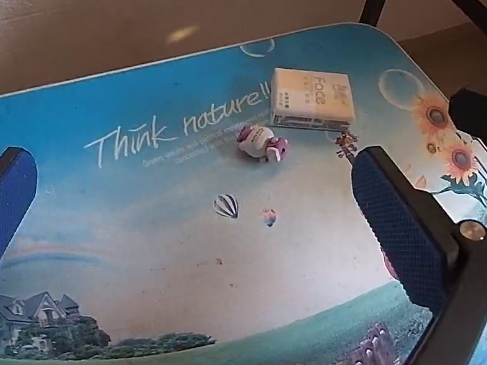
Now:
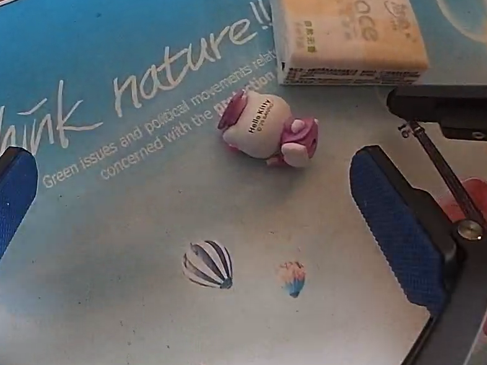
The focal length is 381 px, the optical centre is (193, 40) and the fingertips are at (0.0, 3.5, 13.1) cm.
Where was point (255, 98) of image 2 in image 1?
[255, 128]
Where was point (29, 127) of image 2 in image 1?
[135, 137]
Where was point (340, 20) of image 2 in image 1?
[304, 93]
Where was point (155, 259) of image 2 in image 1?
[199, 201]
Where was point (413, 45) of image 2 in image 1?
[346, 107]
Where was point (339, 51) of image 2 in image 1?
[301, 108]
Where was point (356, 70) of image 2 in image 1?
[311, 118]
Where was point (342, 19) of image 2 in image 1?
[305, 92]
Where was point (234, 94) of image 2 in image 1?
[247, 128]
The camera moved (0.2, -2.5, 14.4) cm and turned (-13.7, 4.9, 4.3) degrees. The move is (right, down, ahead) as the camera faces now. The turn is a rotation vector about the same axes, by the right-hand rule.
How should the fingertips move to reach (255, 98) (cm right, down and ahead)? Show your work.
In image 1: (255, 128)
Lens distortion: too large to triangulate
Depth ≈ 13.2 cm
Right of the camera = (x - centre x) · depth / focal length = (255 - 193) · 13.2 / 381 = 2.1 cm
Down from the camera = (y - centre y) · depth / focal length = (98 - 40) · 13.2 / 381 = 2.0 cm
From the fingertips = (right, down, depth) - fingertips = (2.1, 2.0, 13.2) - (0.0, 3.5, 13.1) = (2.1, -1.5, 0.1) cm
Between the fingers? maybe
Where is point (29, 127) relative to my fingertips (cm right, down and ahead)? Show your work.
In image 1: (135, 137)
Lens distortion: too large to triangulate
Depth ≈ 14.1 cm
Right of the camera ≈ -6.6 cm
Down from the camera ≈ 3.5 cm
From the fingertips = (right, down, depth) - fingertips = (-6.6, 3.5, 14.1) - (0.0, 3.5, 13.1) = (-6.6, 0.0, 1.0) cm
Between the fingers? no
